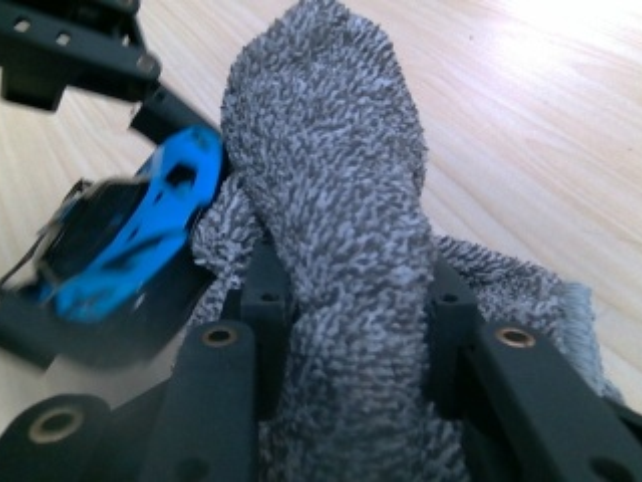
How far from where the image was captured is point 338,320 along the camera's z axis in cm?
7.4

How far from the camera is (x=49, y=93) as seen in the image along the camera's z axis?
0.444 feet

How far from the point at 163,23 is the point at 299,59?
339mm

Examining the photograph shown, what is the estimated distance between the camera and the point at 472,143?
0.834ft

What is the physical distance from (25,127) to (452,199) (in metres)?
0.316

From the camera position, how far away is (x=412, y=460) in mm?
72

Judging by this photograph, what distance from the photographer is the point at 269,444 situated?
0.078 metres

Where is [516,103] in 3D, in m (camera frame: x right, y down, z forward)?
(0.117, -0.082, 0.265)

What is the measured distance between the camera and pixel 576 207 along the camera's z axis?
0.224 metres

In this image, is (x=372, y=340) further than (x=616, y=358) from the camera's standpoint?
No

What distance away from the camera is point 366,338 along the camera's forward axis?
0.237ft

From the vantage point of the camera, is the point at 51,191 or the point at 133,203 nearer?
the point at 133,203

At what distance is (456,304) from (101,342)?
82 mm

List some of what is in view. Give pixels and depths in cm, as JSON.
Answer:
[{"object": "fuzzy grey terry cloth", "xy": [334, 201], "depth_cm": 8.0}]

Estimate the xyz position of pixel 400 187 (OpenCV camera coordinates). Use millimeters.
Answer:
(15, -10, 82)

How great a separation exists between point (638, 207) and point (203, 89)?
27.6 centimetres

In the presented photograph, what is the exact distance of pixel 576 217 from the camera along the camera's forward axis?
0.727 feet

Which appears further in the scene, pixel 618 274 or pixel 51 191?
pixel 51 191
